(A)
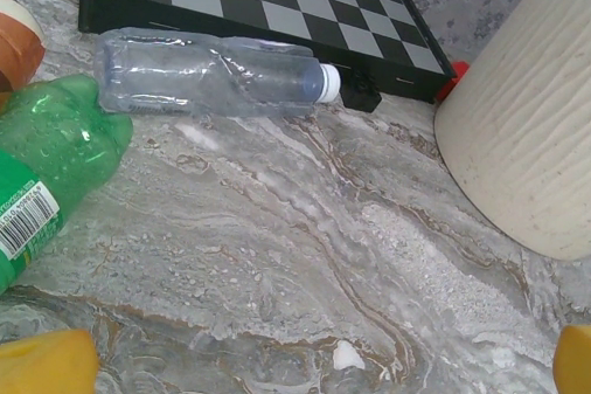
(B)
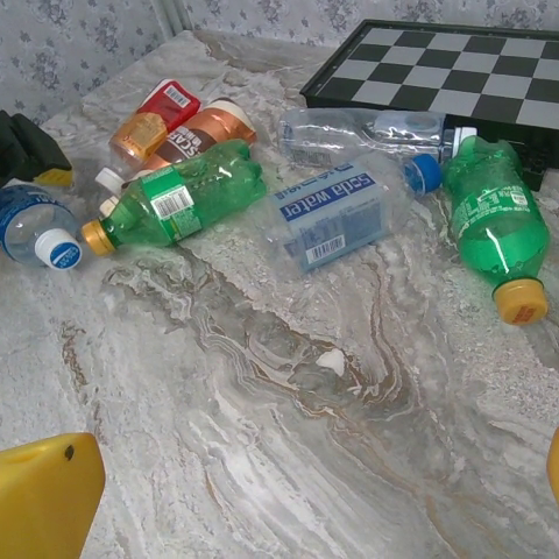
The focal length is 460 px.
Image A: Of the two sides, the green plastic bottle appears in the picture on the left.
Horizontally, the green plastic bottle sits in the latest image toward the right.
